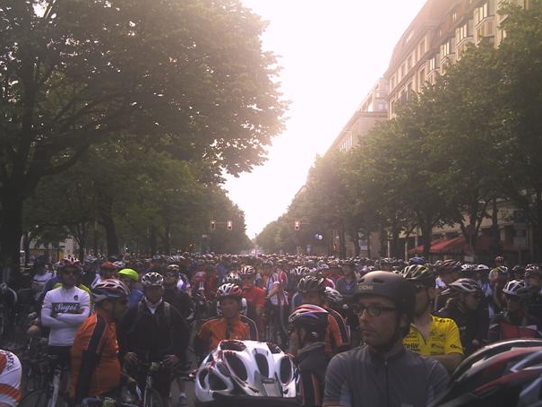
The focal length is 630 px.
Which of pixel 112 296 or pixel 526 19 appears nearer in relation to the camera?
pixel 112 296

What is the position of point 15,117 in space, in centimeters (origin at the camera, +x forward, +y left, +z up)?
(1866, 750, 251)

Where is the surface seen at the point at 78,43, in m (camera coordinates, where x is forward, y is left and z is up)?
(18.88, 5.73, 4.76)

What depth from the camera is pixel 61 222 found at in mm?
31569

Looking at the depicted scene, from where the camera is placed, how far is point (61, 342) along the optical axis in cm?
750

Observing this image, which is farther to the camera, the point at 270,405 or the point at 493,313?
the point at 493,313

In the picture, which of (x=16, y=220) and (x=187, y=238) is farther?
(x=187, y=238)

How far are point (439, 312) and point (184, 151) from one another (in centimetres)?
1447

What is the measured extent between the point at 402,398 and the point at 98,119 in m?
20.4

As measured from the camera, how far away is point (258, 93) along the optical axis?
19700 mm

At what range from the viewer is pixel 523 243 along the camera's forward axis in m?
26.9

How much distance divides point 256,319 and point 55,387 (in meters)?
4.54

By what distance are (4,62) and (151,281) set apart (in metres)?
14.9

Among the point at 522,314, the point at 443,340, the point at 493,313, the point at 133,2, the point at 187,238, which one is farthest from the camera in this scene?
the point at 187,238

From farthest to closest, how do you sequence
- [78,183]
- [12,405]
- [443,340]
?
[78,183] > [443,340] > [12,405]

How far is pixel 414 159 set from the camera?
35.8 metres

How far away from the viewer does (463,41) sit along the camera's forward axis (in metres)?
48.6

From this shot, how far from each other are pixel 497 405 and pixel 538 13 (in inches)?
789

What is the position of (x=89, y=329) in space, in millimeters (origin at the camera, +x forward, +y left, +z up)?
(5267, 1508, -1044)

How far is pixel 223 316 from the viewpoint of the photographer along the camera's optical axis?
645 centimetres

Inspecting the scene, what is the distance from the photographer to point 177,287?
1224 centimetres

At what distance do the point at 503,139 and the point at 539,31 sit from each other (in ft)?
17.8

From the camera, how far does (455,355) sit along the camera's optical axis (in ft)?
14.9
